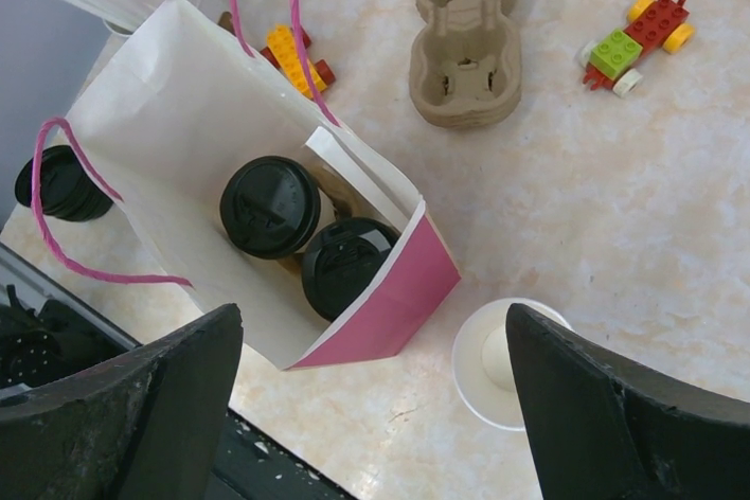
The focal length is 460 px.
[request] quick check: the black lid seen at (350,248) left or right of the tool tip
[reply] left
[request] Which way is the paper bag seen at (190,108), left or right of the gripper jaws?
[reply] left
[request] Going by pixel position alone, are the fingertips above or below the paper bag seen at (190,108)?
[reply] below
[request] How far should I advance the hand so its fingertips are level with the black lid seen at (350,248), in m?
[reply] 0.156 m
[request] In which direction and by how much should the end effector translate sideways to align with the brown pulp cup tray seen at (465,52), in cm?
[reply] right by 8.7 cm
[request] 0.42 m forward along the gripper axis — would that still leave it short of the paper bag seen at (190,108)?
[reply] no
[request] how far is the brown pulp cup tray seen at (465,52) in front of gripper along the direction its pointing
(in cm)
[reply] 37.5 cm
